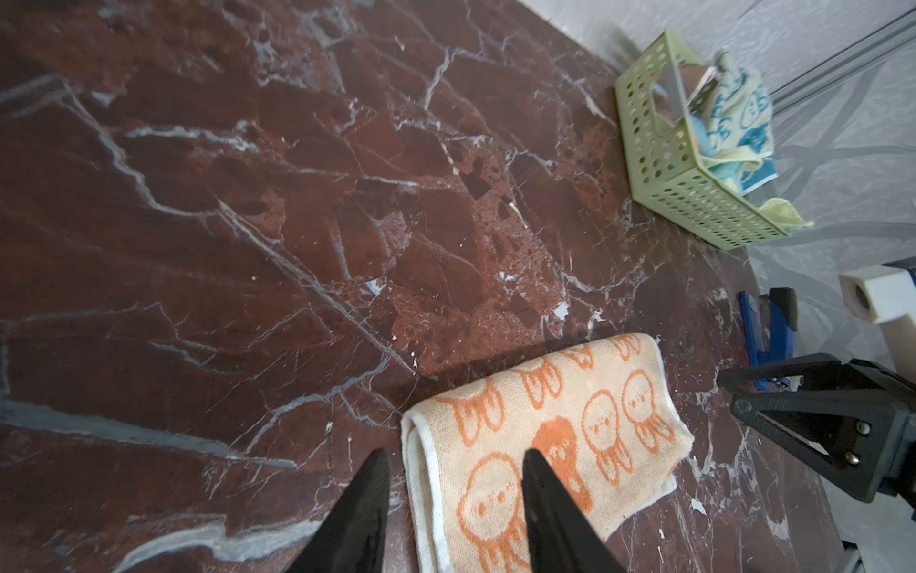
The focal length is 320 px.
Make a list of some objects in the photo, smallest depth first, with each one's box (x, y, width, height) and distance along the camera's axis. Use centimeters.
1. beige patterned towel: [402, 334, 291, 239], 26.6 cm
2. green plastic basket: [615, 32, 174, 218], 38.1 cm
3. blue patterned cloth: [700, 51, 76, 144], 48.5 cm

